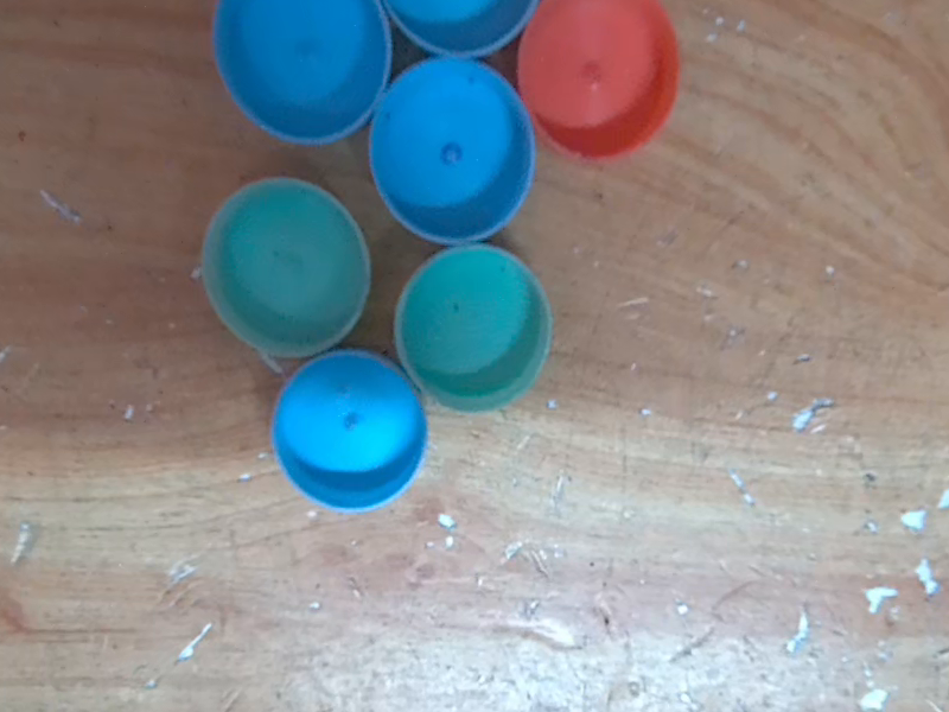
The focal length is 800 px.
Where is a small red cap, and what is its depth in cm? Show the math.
Pixel: (596, 44)
Endpoints: (518, 64), (680, 64)
Size in the image = 680 - 518 = 162 px
Actual size: about 2.7 cm
Depth = focal length * actual size / size in the image = 800 * 2.7 / 162 = 13.3 cm
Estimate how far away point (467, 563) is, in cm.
15.5
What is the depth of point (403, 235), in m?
0.138
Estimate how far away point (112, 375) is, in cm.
13.8
